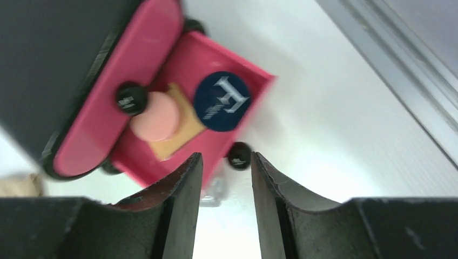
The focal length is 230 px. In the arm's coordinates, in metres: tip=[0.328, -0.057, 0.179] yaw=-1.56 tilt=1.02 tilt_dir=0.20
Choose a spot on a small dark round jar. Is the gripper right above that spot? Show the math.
Small dark round jar: at (221, 101)
Where the gripper would land: (264, 155)
Error right in the image ≈ -0.029 m
Error up in the image ≈ 0.055 m
Image right, in the arm's axes = (cos(yaw), sin(yaw)) = (cos(-1.56), sin(-1.56)) = (0.011, -1.000)
Image up, in the arm's axes = (-sin(yaw), cos(yaw)) = (1.000, 0.011)
Move = error right × image right + error up × image up = -0.029 × (0.011, -1.000) + 0.055 × (1.000, 0.011) = (0.055, 0.030) m
Goal = tip + move = (0.328, -0.057) + (0.055, 0.030) = (0.383, -0.027) m
Distance to move = √(0.055² + 0.030²) = 0.063 m
Lined up (within 0.02 m)? 0.063 ≥ 0.02, so no
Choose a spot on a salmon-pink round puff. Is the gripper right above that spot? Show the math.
Salmon-pink round puff: at (155, 117)
Where the gripper would land: (264, 155)
Error right in the image ≈ -0.100 m
Error up in the image ≈ 0.041 m
Image right, in the arm's axes = (cos(yaw), sin(yaw)) = (cos(-1.56), sin(-1.56)) = (0.011, -1.000)
Image up, in the arm's axes = (-sin(yaw), cos(yaw)) = (1.000, 0.011)
Move = error right × image right + error up × image up = -0.100 × (0.011, -1.000) + 0.041 × (1.000, 0.011) = (0.040, 0.100) m
Goal = tip + move = (0.328, -0.057) + (0.040, 0.100) = (0.368, 0.043) m
Distance to move = √(0.040² + 0.100²) = 0.108 m
Lined up (within 0.02 m)? 0.108 ≥ 0.02, so no
